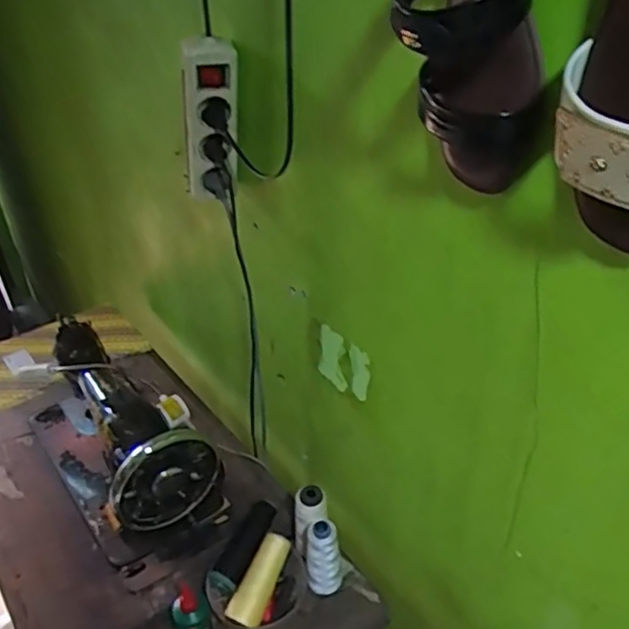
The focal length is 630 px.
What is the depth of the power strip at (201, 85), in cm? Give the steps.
Edge pixels: (209, 37), (208, 199)
Physical span: about 18.7 cm
Span in the image = sqrt((209 - 208)^2 + (199 - 37)^2) = 162 px
Distance from the camera = focal length * physical span / span in the image = 630 * 18.7 / 162 = 72.7 cm
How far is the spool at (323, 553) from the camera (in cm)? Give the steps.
Edge pixels: (320, 520), (327, 596)
Physical span: about 9.8 cm
Span in the image = sqrt((327 - 320)^2 + (596 - 520)^2) = 76 px
Distance from the camera = focal length * physical span / span in the image = 630 * 9.8 / 76 = 81.2 cm
